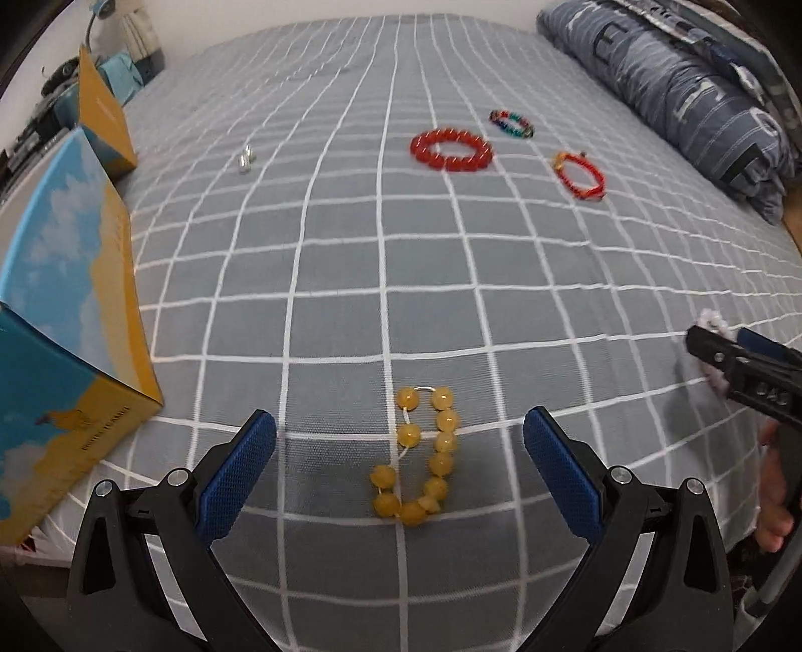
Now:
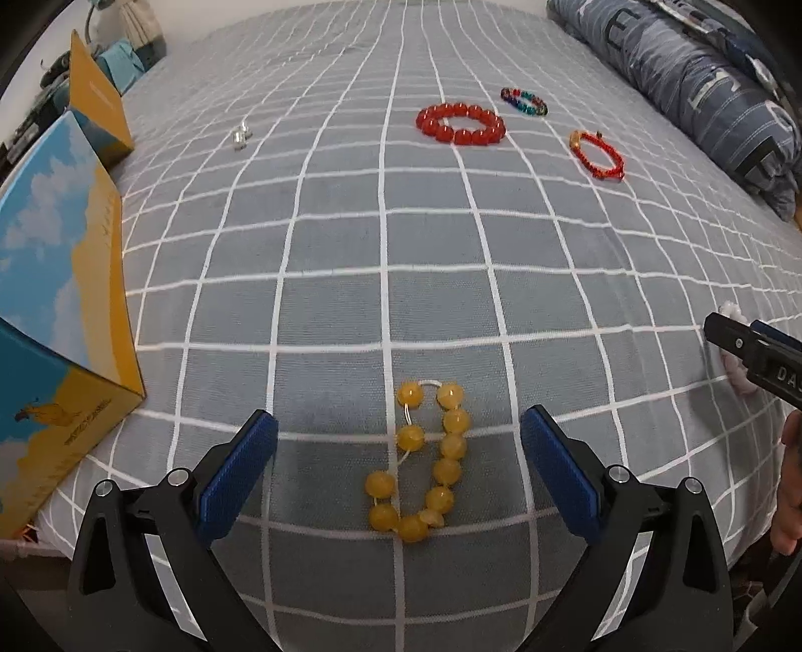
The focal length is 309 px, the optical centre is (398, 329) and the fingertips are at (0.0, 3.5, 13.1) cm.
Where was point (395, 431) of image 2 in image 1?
[396, 430]
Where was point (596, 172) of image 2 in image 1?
[577, 193]
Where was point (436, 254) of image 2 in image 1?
[429, 275]
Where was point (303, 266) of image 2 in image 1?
[310, 286]
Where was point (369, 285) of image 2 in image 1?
[370, 303]
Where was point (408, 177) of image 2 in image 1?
[403, 204]
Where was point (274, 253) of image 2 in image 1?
[283, 275]
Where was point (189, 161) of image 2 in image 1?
[195, 181]
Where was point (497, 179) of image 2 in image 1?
[484, 204]
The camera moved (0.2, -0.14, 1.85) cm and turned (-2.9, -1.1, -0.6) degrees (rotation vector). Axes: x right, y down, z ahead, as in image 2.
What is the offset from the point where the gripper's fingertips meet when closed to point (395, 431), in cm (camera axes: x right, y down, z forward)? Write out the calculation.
In image 1: (396, 430)
Lens distortion: small
With the camera's turn undone = (396, 430) rotated by (2.9, 1.1, 0.6) degrees = (401, 413)
Shift in y = 413 − 431 = -18 px
Pixels from centre = 413 − 329 = 84 px
Depth = (focal length × move down − pixels from centre × move ahead) ÷ shift = (309 × (-0.14) − 84 × 1.85) ÷ (-18) = (-43.26 − 155.4) ÷ (-18) = -198.66 ÷ (-18) = 11.0 cm
Right of the camera = (x − centre x) × depth ÷ focal length = (395 − 398) × 11.0 ÷ 309 = -0.1 cm
Down from the camera = (y − centre y) × depth ÷ focal length = (431 − 329) × 11.0 ÷ 309 = 3.6 cm
Offset = (right, down, depth) − fingertips = (-0.1, 3.6, 11.0) − (0.0, 3.5, 13.1) = (-0.1, 0.1, -2.1) cm
Is that point where the fingertips would close? yes
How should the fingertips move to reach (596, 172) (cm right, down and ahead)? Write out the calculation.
In image 1: (577, 193)
Lens distortion: too large to triangulate
Depth ≈ 17.8 cm
Right of the camera ≈ 15.1 cm
Down from the camera ≈ -12.0 cm
Offset = (right, down, depth) − fingertips = (15.1, -12.0, 17.8) − (0.0, 3.5, 13.1) = (15.1, -15.5, 4.7) cm
Is that point where the fingertips would close? no
